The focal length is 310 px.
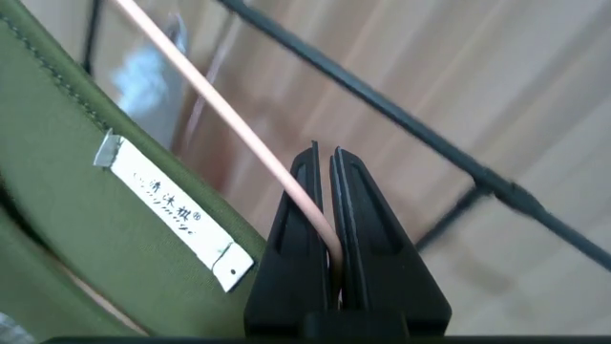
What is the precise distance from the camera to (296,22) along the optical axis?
627 millimetres

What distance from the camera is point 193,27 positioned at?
2.271 ft

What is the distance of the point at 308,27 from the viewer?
0.629m
